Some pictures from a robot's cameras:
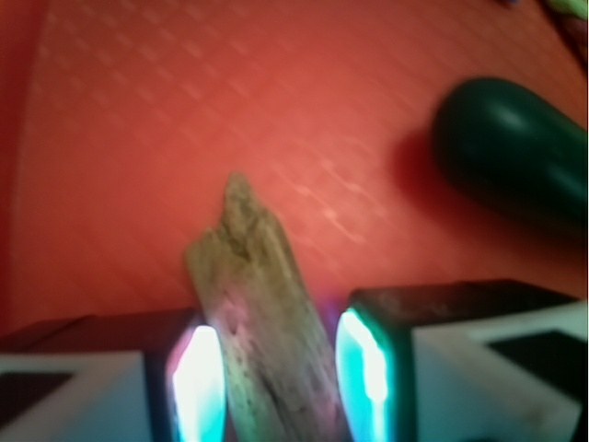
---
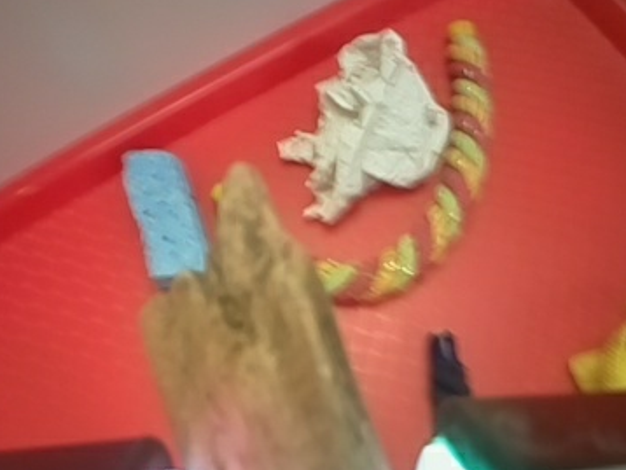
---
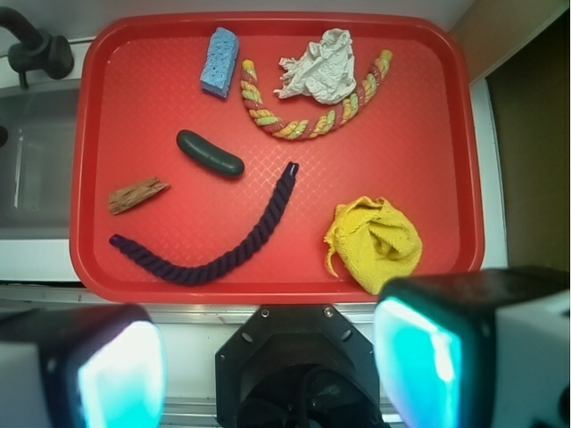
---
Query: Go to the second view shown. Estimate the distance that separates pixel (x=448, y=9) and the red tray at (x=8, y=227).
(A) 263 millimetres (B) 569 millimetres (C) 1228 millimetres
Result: (A) 263 millimetres
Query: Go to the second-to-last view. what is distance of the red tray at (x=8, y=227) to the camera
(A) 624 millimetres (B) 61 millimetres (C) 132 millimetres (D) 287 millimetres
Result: (D) 287 millimetres
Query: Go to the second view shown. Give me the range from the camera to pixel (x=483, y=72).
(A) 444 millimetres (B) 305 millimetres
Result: (B) 305 millimetres
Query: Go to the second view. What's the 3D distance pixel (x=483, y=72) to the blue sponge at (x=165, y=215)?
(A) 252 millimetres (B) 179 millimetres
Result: (B) 179 millimetres
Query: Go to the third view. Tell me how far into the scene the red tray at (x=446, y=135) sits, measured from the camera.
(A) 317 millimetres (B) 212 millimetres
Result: (A) 317 millimetres
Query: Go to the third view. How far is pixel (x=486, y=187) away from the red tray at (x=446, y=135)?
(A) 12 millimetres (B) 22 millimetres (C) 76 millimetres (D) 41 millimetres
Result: (C) 76 millimetres
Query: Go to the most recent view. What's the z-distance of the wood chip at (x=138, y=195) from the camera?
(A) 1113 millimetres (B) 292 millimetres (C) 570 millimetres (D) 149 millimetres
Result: (B) 292 millimetres
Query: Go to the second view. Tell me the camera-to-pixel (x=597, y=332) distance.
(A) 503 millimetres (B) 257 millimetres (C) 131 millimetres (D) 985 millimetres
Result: (B) 257 millimetres
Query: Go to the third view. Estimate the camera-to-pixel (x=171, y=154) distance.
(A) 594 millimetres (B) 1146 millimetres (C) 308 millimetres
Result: (C) 308 millimetres
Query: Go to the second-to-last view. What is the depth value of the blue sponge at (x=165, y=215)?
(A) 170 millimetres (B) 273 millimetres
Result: (B) 273 millimetres
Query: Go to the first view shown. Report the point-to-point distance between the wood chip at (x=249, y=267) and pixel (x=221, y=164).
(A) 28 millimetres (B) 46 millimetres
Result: (A) 28 millimetres
